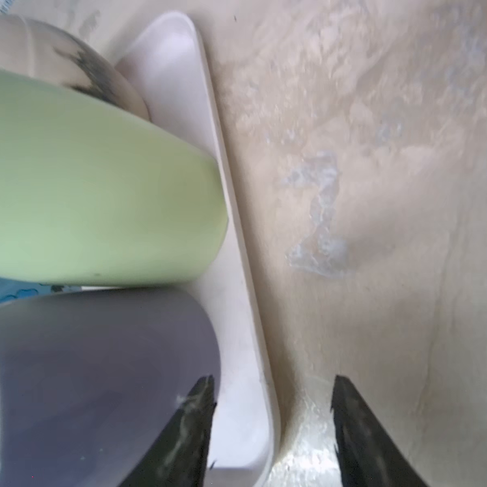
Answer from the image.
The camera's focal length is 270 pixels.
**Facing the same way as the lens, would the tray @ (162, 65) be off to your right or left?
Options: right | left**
left

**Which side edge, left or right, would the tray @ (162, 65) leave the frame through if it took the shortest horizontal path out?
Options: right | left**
left

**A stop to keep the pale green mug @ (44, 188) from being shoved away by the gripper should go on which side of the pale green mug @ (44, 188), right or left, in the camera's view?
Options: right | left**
left

